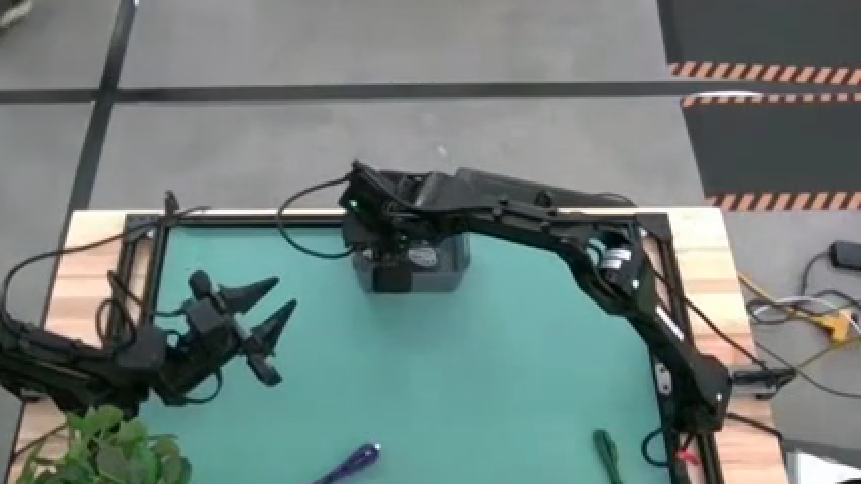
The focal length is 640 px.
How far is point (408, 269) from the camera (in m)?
0.99
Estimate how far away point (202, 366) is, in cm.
83.5
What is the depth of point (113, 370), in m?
0.83
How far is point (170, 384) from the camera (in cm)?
83.1
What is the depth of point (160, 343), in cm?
77.9
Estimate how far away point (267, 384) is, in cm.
82.8
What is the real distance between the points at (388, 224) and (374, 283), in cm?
10.1
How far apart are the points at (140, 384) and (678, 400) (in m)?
0.75
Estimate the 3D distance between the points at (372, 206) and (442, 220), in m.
0.11
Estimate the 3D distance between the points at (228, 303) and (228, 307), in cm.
0.6
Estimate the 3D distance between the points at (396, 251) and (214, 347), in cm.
32.6
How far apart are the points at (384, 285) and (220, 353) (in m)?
0.28
